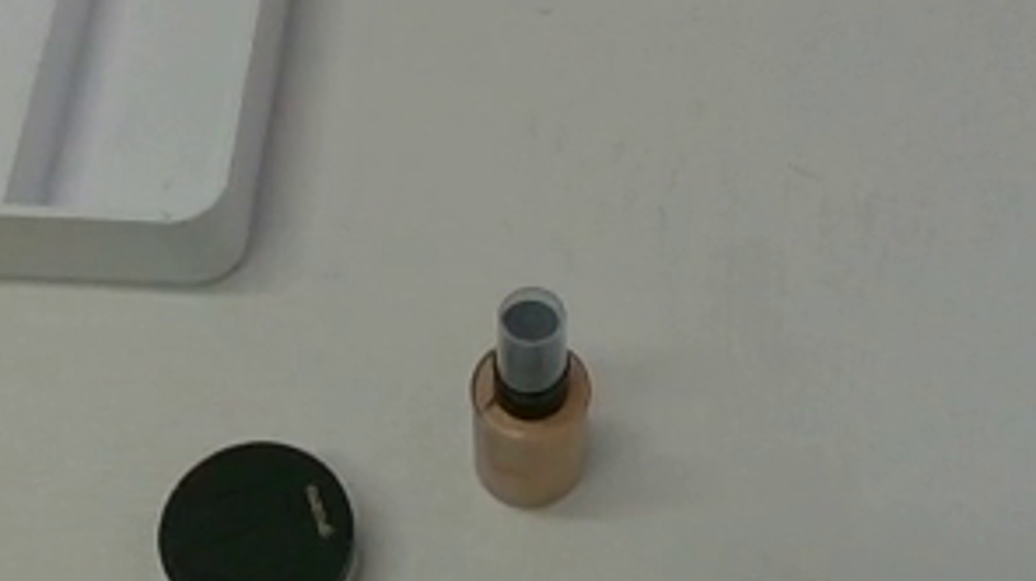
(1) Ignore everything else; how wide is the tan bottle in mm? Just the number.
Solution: 34
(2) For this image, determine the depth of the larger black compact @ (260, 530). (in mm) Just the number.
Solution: 436
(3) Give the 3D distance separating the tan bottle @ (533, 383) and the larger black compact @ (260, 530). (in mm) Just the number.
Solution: 102
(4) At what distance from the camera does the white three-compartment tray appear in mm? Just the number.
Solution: 537
